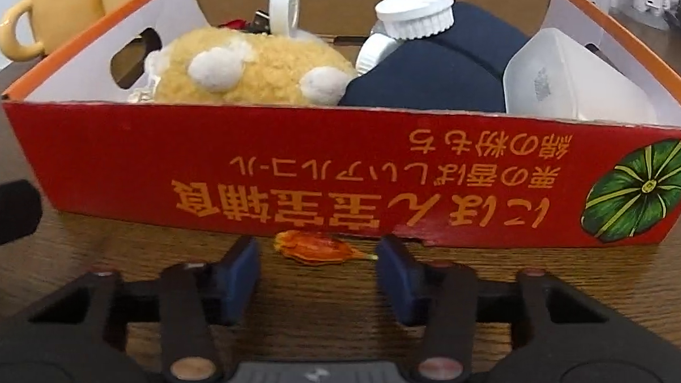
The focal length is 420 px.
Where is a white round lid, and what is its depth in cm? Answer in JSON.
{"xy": [429, 1], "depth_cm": 19.6}
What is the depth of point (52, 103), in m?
0.146
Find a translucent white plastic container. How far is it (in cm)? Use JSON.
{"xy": [552, 77], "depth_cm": 14.9}
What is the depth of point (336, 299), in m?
0.153
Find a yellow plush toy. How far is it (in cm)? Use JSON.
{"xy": [209, 65], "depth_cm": 16.9}
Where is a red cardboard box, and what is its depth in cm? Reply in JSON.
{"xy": [473, 180], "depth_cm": 14.3}
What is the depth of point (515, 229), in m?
0.157
